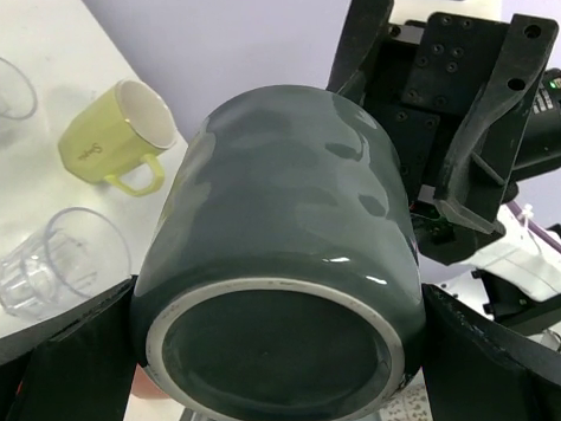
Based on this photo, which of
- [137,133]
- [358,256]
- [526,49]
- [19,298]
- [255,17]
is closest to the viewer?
[358,256]

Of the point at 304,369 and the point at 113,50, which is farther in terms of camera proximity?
the point at 113,50

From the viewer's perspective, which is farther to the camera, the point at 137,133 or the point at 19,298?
the point at 137,133

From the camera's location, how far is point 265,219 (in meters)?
0.11

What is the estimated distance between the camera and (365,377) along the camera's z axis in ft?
0.41

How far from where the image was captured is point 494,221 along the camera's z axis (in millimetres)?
210

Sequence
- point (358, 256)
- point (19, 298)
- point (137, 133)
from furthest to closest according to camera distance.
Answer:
point (137, 133), point (19, 298), point (358, 256)

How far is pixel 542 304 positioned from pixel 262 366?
466 millimetres

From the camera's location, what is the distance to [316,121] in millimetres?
146

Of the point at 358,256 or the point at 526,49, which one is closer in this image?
the point at 358,256

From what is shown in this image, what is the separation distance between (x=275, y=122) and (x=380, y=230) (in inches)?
1.98

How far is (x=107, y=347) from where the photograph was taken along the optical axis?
0.12 m

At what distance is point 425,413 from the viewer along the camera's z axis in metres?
0.88

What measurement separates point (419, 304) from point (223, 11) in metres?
0.68

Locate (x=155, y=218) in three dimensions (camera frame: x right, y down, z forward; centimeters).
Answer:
(-16.3, 1.1, 61.7)

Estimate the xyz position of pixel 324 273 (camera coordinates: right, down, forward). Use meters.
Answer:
(0.010, 0.014, 0.104)

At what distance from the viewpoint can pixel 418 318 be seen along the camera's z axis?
11.4cm

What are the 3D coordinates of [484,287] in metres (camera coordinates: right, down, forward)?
(0.242, 0.092, 0.534)

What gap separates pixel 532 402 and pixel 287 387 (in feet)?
0.24

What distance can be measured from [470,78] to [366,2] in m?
0.06

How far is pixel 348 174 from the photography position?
128 mm

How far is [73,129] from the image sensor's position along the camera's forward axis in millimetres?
508

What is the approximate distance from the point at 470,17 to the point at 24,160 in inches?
17.32
